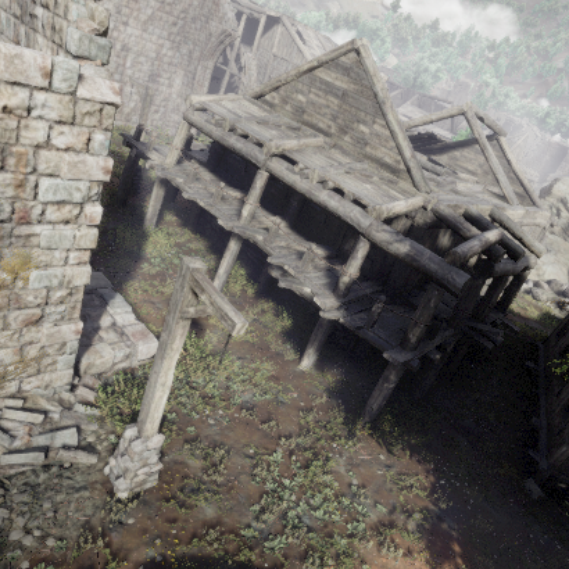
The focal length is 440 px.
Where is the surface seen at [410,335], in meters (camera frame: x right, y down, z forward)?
(3.16, 1.26, 10.90)

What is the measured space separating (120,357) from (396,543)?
7.41 meters

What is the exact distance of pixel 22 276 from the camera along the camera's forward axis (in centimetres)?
768

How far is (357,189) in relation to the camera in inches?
486

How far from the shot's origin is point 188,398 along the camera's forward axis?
10956 mm

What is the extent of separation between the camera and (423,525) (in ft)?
31.4

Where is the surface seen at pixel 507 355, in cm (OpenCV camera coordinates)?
(924, 295, 1785)

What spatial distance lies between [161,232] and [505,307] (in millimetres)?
13611

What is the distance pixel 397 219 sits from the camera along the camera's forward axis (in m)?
13.4

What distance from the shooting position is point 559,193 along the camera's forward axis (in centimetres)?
3129

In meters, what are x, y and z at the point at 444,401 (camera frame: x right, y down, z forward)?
(5.16, 3.75, 13.92)

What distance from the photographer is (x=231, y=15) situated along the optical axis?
28725mm

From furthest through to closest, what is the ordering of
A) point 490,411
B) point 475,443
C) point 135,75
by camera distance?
point 135,75 > point 490,411 > point 475,443

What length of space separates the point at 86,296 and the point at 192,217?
780cm

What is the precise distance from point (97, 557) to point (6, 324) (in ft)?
13.7

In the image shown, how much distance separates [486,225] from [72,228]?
11.8 meters

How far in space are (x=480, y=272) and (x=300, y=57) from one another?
3353cm

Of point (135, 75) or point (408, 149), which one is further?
point (135, 75)

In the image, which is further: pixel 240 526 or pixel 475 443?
pixel 475 443

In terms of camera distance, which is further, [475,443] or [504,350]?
[504,350]

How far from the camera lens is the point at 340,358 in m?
14.4

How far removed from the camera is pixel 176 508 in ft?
27.4

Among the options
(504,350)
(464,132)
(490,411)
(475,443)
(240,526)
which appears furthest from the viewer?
(464,132)
